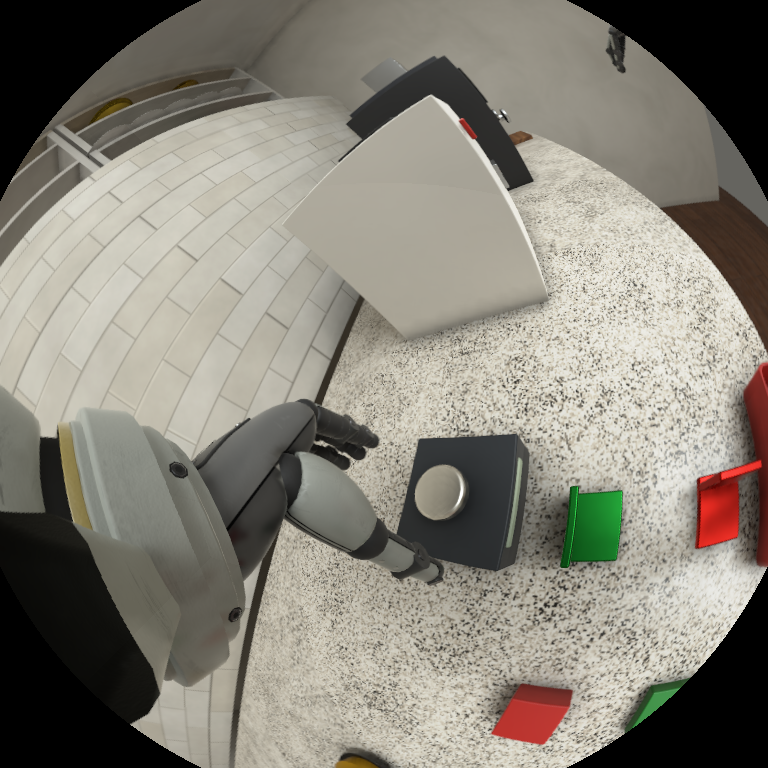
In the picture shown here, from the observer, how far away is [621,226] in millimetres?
247

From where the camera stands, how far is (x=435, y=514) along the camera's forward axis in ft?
0.60

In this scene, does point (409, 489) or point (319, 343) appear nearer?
point (409, 489)

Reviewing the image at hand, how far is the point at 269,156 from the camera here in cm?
54.8

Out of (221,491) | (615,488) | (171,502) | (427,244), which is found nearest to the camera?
(171,502)

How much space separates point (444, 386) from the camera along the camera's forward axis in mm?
371

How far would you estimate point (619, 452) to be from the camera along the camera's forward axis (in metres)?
0.17

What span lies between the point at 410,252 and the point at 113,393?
1.808ft

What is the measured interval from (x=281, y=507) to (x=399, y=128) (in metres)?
0.32

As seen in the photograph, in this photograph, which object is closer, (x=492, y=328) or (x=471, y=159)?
(x=471, y=159)

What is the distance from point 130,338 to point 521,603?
684mm

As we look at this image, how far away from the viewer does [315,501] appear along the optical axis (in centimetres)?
6.8

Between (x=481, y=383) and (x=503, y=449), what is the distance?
0.14 meters

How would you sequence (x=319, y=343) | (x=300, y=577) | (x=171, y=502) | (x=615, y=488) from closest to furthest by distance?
1. (x=171, y=502)
2. (x=615, y=488)
3. (x=300, y=577)
4. (x=319, y=343)

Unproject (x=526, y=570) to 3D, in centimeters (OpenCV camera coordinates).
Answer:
(13.7, 17.9, 17.3)

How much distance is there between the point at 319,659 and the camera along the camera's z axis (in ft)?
0.73

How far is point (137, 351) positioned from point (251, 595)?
55.3 centimetres

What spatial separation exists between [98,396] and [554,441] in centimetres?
68.1

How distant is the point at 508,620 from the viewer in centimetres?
15.0

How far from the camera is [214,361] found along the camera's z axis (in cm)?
43.4

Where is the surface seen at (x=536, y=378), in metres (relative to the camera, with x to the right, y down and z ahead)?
(0.186, -0.007, 0.274)

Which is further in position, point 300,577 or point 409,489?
point 300,577

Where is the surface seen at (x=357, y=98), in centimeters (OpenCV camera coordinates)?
(-18.5, -199.2, 97.0)
